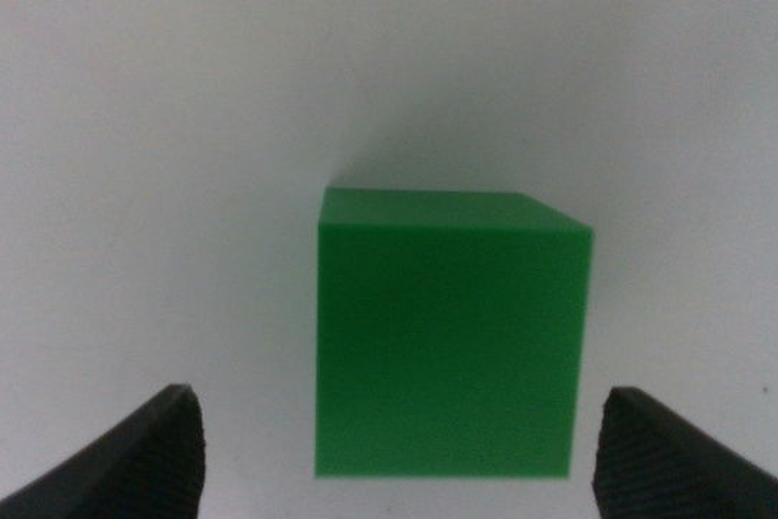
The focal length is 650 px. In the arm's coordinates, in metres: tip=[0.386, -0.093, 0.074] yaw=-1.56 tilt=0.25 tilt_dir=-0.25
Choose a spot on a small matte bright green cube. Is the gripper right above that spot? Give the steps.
Small matte bright green cube: at (447, 335)
Spot straight below the gripper: (398, 437)
Offset right in the image ≈ 0.008 m
Offset up in the image ≈ 0.020 m
Image right, in the arm's axes = (cos(yaw), sin(yaw)) = (cos(-1.56), sin(-1.56)) = (0.011, -1.000)
Image up, in the arm's axes = (-sin(yaw), cos(yaw)) = (1.000, 0.011)
Move = offset right · image right + offset up · image up = 0.008 · (0.011, -1.000) + 0.020 · (1.000, 0.011) = (0.020, -0.008) m
New position = tip + move = (0.386, -0.093) + (0.020, -0.008) = (0.406, -0.101) m
Length of the move = √(0.020² + (-0.008)²) = 0.022 m
Lined up (within 0.02 m)? 0.022 ≥ 0.02, so no
